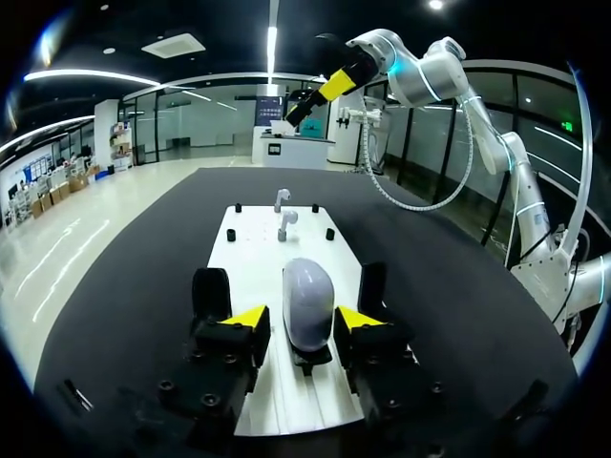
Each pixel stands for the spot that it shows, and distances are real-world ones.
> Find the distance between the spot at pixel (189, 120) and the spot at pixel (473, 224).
approx. 5.86 metres
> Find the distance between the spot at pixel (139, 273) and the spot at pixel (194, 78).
approx. 5.30 metres
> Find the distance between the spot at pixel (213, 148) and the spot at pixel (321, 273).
approx. 5.06 metres
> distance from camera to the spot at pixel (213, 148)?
approx. 4.13 metres
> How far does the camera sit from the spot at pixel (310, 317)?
approx. 0.09 metres
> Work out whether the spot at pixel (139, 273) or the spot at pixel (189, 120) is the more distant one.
the spot at pixel (189, 120)
